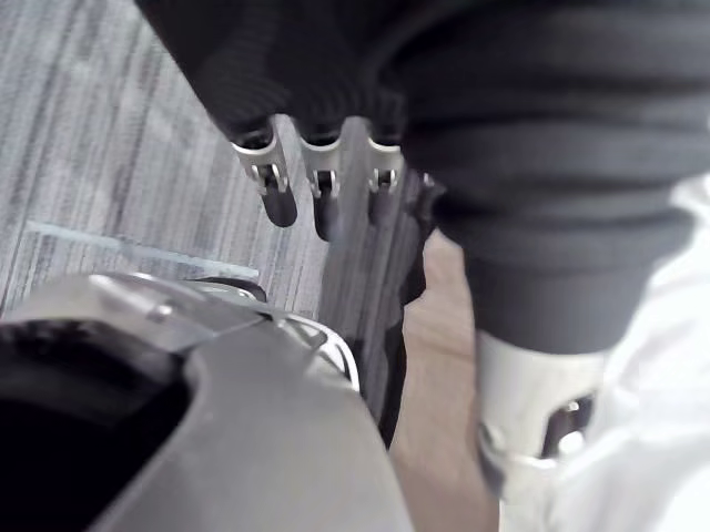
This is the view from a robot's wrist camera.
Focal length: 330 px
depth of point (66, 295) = 10.6 cm
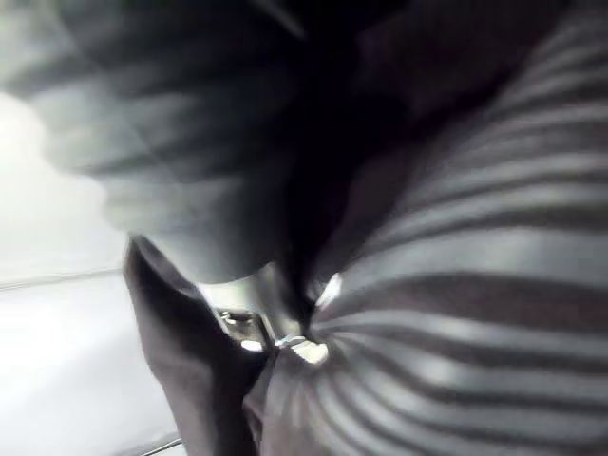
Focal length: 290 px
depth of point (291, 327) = 8.4 cm
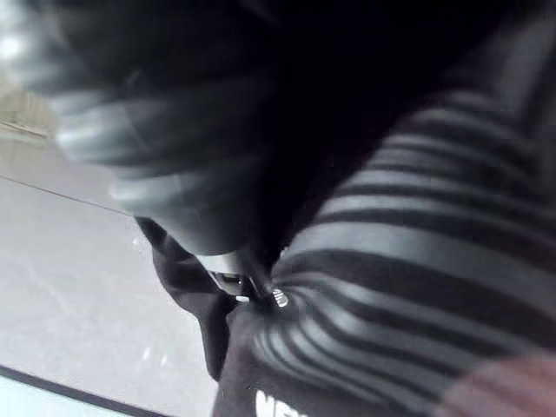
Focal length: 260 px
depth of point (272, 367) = 5.3 cm
